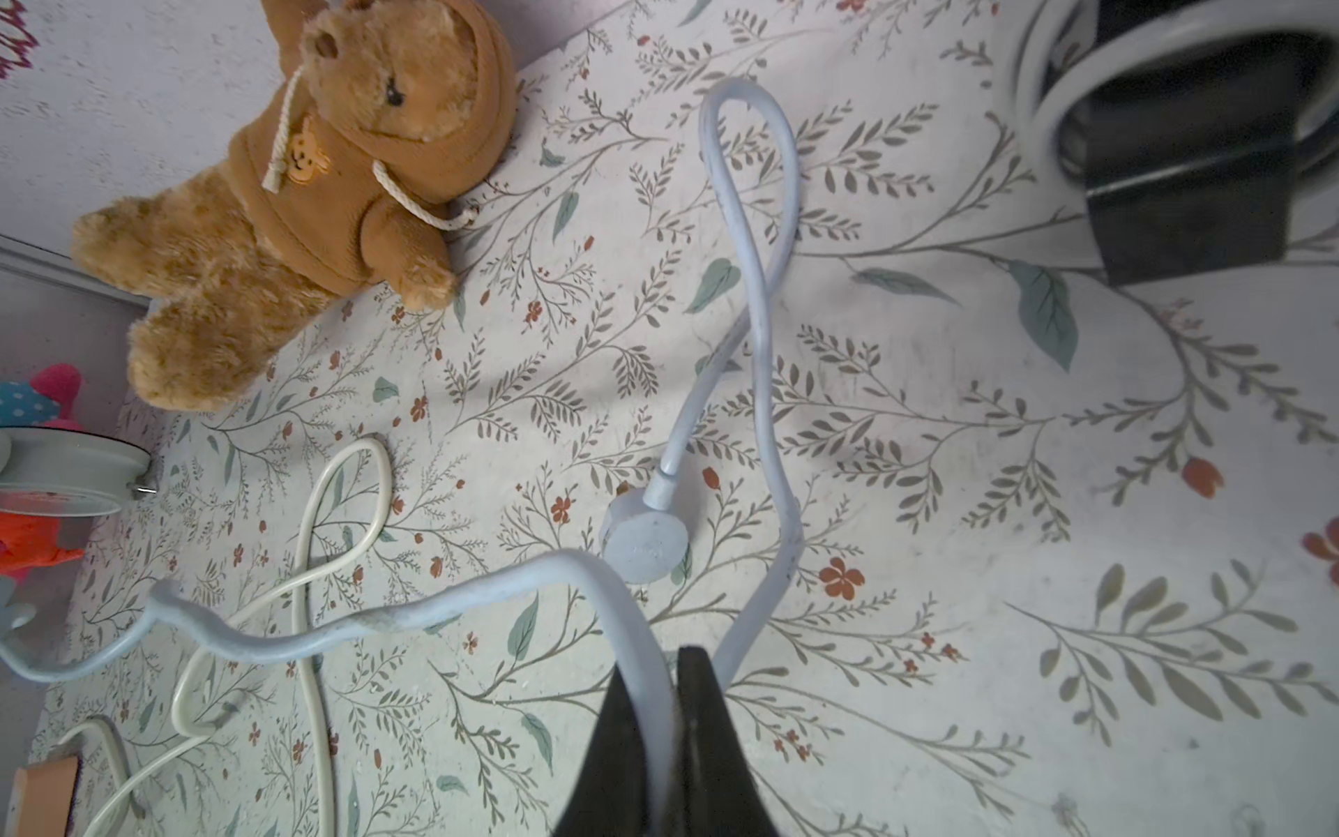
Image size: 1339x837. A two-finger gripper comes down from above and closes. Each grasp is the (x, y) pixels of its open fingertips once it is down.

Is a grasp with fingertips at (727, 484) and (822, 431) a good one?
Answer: Yes

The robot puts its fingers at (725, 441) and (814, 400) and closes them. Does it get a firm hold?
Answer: Yes

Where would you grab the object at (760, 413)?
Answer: [[741, 481], [815, 463]]

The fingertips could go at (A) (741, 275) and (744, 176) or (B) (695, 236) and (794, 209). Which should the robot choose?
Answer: B

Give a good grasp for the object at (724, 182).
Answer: [[703, 206], [772, 186]]

